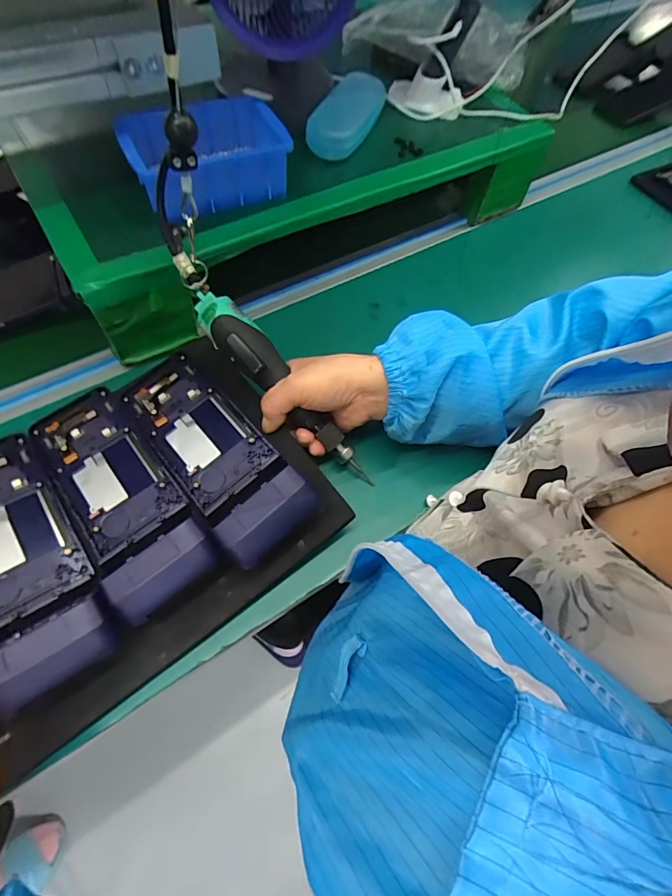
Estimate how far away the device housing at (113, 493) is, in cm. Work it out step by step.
Opposite edges: (63, 407), (174, 598)
Physical size ≈ 18.6 cm
Apparent size = √((174 - 63)² + (598 - 407)²) = 221 px
Focal length ≈ 430 px
Depth = focal length · physical size / apparent size = 430 · 18.6 / 221 = 36.2 cm
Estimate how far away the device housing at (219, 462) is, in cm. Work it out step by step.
Opposite edges: (145, 376), (285, 539)
Physical size ≈ 18.7 cm
Apparent size = √((285 - 145)² + (539 - 376)²) = 215 px
Depth = focal length · physical size / apparent size = 430 · 18.7 / 215 = 37.4 cm
